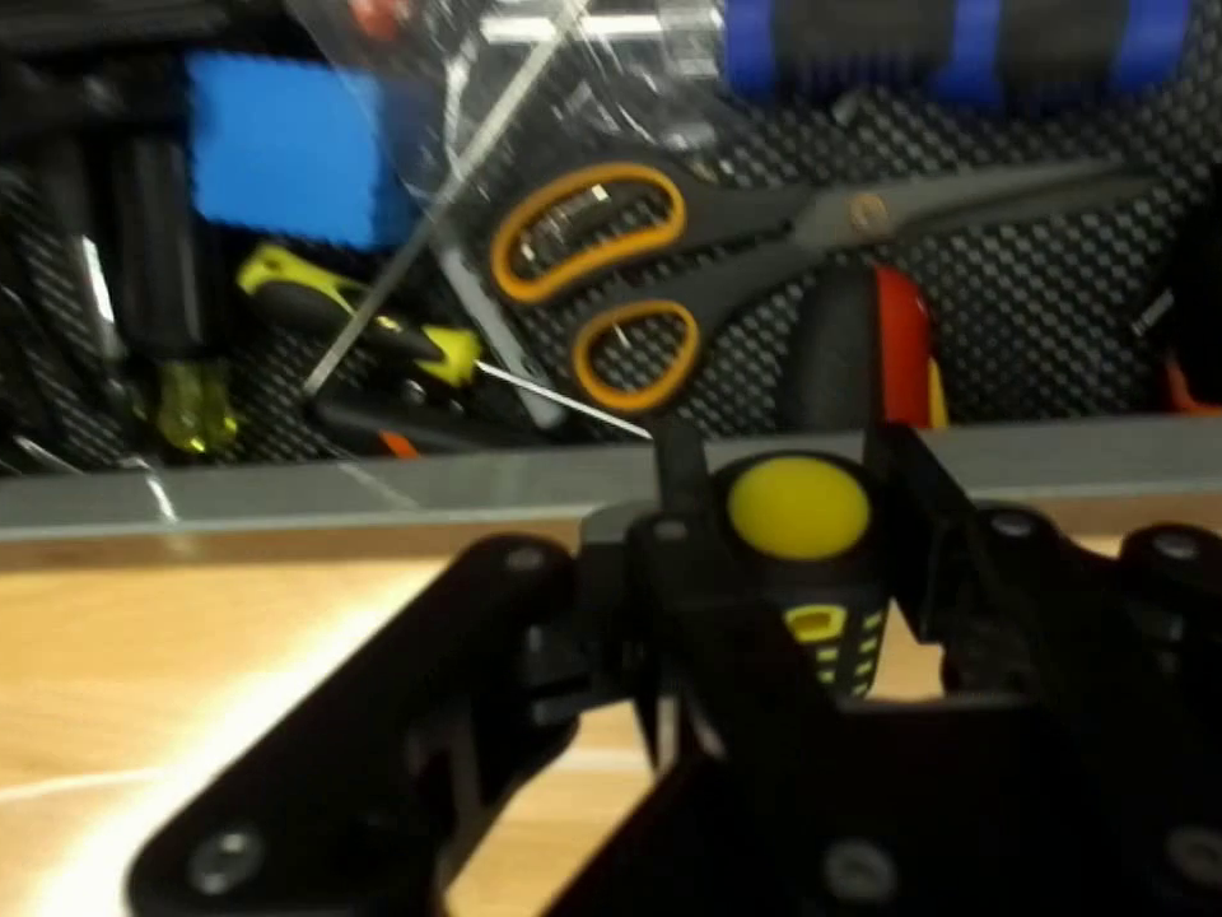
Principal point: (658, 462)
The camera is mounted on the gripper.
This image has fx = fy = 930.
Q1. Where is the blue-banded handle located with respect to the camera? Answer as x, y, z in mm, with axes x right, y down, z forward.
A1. 87, -118, 269

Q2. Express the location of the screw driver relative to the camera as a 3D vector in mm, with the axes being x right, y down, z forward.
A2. 22, 12, 141

